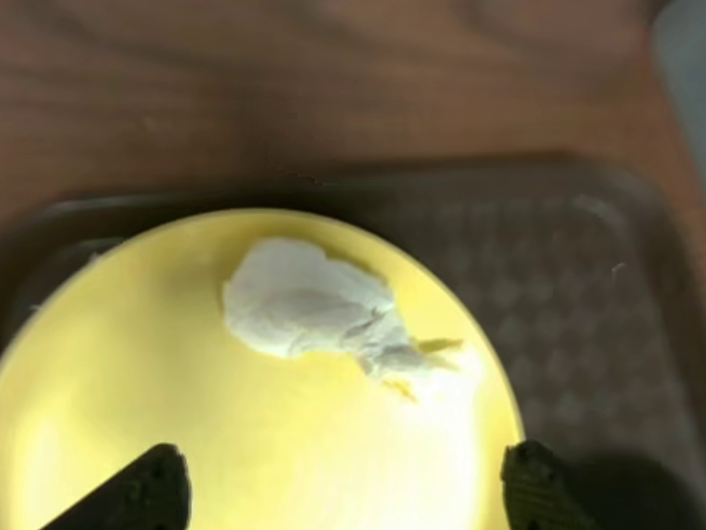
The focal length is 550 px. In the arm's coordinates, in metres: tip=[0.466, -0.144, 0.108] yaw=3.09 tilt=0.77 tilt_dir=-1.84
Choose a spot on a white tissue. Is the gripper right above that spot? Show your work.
White tissue: at (306, 303)
Spot straight below the gripper: (273, 454)
Offset right in the image ≈ 0.007 m
Offset up in the image ≈ 0.052 m
Image right, in the arm's axes = (cos(yaw), sin(yaw)) = (cos(3.09), sin(3.09)) = (-0.999, 0.052)
Image up, in the arm's axes = (-sin(yaw), cos(yaw)) = (-0.052, -0.999)
Move = offset right × image right + offset up × image up = 0.007 × (-0.999, 0.052) + 0.052 × (-0.052, -0.999) = (-0.010, -0.052) m
Target = tip + move = (0.466, -0.144) + (-0.010, -0.052) = (0.456, -0.196) m
Distance to move = √((-0.010)² + (-0.052)²) = 0.053 m
Lined up (within 0.02 m)? 0.053 ≥ 0.02, so no
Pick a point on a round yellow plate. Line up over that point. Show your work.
Round yellow plate: at (343, 473)
Spot straight below the gripper: (273, 454)
Offset right in the image ≈ 0.026 m
Offset up in the image ≈ -0.007 m
Image right, in the arm's axes = (cos(yaw), sin(yaw)) = (cos(3.09), sin(3.09)) = (-0.999, 0.052)
Image up, in the arm's axes = (-sin(yaw), cos(yaw)) = (-0.052, -0.999)
Move = offset right × image right + offset up × image up = 0.026 × (-0.999, 0.052) + (-0.007) × (-0.052, -0.999) = (-0.026, 0.008) m
Target = tip + move = (0.466, -0.144) + (-0.026, 0.008) = (0.440, -0.136) m
Distance to move = √((-0.026)² + 0.008²) = 0.027 m
Lined up already (within 0.02 m)? 0.027 ≥ 0.02, so no
